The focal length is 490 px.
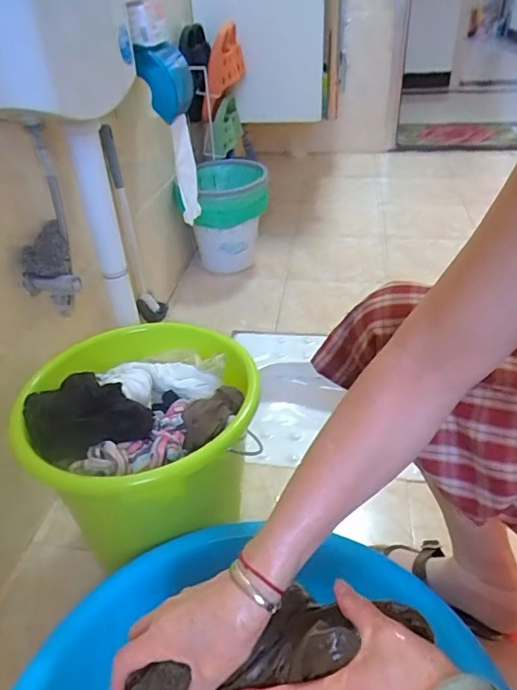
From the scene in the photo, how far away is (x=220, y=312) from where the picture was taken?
1364 mm

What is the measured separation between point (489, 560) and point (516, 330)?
0.39m

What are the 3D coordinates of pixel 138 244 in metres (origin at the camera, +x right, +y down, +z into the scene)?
(-0.313, -0.262, 1.285)

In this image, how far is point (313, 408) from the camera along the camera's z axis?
3.896 ft

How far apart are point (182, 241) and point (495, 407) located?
1.11 meters

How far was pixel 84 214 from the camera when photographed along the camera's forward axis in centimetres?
100.1

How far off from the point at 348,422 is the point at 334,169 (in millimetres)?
1922

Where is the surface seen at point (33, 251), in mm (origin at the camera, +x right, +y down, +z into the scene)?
(-337, -140, 735)

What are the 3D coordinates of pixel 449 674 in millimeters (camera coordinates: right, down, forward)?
(119, 206, 307)

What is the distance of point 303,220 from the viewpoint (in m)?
1.72

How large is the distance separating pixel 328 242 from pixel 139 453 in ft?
3.92

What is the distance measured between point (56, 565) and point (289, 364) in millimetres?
643

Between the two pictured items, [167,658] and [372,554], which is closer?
[167,658]

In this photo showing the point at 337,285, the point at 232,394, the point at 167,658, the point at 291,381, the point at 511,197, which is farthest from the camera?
the point at 337,285

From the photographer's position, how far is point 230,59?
4.732 feet

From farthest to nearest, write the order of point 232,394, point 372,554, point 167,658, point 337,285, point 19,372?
point 337,285, point 19,372, point 232,394, point 372,554, point 167,658

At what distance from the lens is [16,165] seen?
26.51 inches

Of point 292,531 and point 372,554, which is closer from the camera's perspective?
point 292,531

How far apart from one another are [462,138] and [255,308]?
1.67m

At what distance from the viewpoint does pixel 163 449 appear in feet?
1.93

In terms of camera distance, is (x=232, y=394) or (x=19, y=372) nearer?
(x=232, y=394)

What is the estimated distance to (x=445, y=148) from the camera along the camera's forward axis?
7.757 feet

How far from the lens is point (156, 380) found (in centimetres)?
72.6
